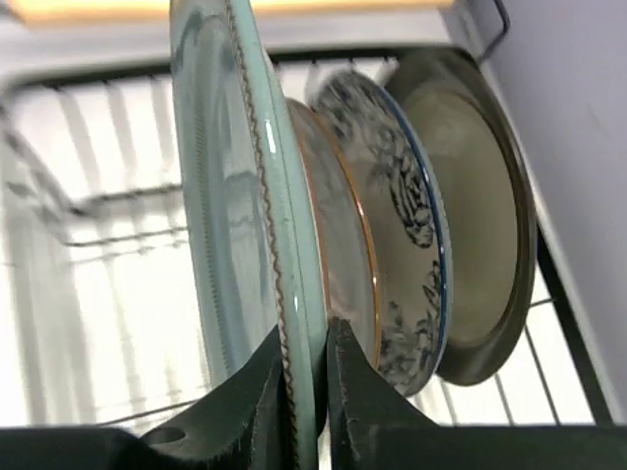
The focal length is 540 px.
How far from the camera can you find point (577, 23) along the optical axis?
0.517 m

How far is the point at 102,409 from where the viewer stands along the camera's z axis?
40.7 cm

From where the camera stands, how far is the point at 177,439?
71 mm

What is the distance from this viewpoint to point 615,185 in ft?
1.657

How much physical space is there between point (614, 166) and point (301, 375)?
1.651 feet

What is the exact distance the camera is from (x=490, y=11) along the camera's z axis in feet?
2.068

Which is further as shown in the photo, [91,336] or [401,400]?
[91,336]

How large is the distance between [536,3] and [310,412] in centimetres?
59.9

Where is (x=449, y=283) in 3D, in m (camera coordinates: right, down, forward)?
(0.070, 0.025, 0.274)

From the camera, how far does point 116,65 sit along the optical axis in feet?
1.159

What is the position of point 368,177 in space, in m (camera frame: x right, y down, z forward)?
(0.030, -0.031, 0.293)

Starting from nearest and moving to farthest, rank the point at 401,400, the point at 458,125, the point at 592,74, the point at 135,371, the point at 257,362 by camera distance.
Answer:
the point at 401,400
the point at 257,362
the point at 458,125
the point at 135,371
the point at 592,74

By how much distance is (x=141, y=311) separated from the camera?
17.30 inches

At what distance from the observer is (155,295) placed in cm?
44.6

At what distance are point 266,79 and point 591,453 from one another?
0.095 m

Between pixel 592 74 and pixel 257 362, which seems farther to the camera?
pixel 592 74

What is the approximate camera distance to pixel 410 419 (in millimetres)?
78

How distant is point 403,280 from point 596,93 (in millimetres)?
356

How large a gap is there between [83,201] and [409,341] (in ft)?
1.033

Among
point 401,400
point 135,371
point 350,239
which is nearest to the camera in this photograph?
point 401,400

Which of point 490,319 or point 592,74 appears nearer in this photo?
point 490,319

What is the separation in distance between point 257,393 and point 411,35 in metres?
0.580

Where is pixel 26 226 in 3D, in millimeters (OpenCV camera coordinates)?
(-235, -7, 446)
